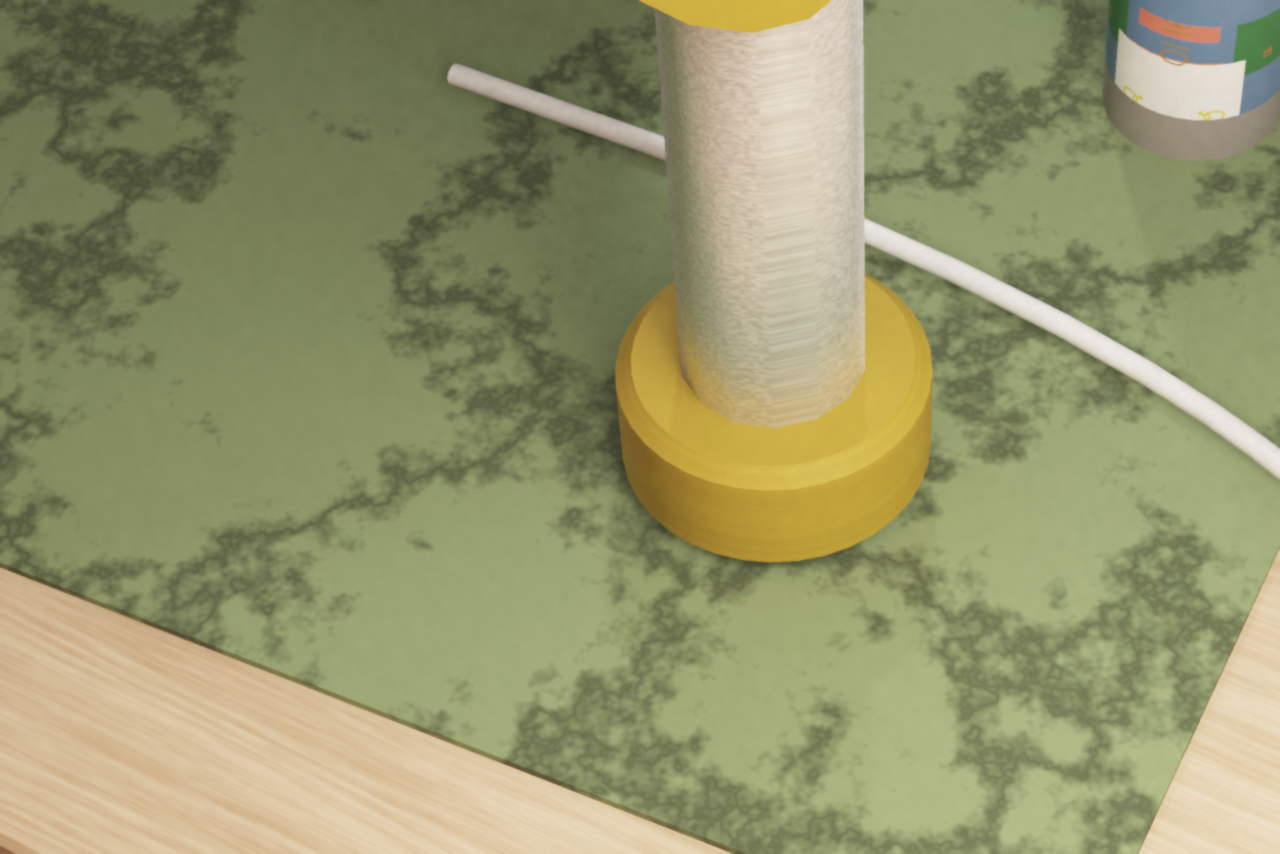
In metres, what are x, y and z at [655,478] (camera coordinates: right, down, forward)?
(0.004, 0.012, 0.737)

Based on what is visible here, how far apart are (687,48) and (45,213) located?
258mm

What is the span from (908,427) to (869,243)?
0.304 ft

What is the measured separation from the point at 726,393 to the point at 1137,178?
160mm

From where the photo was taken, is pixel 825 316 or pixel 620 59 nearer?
pixel 825 316

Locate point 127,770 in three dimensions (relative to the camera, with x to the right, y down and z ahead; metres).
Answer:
(-0.119, 0.080, 0.719)

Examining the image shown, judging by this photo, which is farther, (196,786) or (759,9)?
(196,786)

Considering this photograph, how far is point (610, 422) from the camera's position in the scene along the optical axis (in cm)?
77.6

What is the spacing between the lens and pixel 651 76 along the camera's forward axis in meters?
0.857

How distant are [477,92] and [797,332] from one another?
0.186 metres

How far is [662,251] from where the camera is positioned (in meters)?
0.814

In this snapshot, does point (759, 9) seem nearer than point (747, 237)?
Yes

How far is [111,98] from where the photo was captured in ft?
2.837

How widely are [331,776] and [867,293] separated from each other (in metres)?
0.174

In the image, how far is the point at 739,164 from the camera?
2.172ft

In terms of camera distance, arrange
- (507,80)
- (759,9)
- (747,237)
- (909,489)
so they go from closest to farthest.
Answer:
(759,9)
(747,237)
(909,489)
(507,80)

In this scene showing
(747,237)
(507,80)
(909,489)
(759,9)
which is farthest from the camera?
(507,80)

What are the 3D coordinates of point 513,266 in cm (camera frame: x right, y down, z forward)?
(-3.3, -4.2, 81.3)

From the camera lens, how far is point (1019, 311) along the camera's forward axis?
787 mm

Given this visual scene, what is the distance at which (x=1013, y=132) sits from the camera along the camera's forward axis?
83.5 centimetres

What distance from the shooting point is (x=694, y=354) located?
72.1 cm

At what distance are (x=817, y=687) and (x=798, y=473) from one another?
5.0cm

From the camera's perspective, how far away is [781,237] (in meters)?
0.678
